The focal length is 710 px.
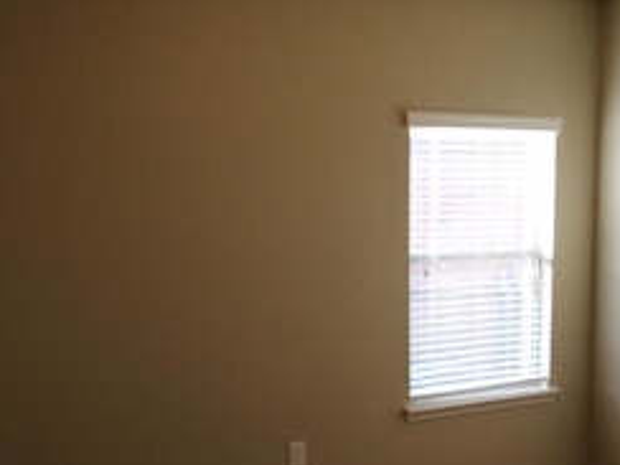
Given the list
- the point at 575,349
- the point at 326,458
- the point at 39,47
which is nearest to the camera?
the point at 39,47

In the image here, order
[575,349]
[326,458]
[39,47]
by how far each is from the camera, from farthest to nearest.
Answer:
[575,349]
[326,458]
[39,47]

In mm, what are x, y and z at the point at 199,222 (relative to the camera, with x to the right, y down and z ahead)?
(-468, -33, 3015)

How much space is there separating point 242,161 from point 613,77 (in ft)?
6.69

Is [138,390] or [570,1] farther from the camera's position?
[570,1]

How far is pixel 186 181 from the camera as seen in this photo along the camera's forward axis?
2.99 metres

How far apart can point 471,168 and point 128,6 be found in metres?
1.78

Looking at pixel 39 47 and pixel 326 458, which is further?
pixel 326 458

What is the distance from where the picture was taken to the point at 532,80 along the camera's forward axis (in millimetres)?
3718

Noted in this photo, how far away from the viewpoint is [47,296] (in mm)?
2777

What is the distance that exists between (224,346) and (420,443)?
3.75 feet

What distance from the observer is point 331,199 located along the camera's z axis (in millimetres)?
3265

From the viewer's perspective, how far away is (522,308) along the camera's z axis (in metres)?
3.76

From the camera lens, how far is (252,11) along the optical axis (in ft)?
10.2

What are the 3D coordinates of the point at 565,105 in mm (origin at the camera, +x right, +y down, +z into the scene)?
(1324, -644, 3796)

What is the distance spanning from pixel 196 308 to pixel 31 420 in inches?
31.1

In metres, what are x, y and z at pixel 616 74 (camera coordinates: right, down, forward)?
(1.57, -0.79, 3.77)

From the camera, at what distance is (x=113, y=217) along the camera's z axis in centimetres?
287

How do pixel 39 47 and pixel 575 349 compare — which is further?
pixel 575 349

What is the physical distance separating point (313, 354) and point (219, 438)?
1.85ft

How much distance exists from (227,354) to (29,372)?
2.65ft

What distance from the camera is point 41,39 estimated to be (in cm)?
277

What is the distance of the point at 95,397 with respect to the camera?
2.84 m
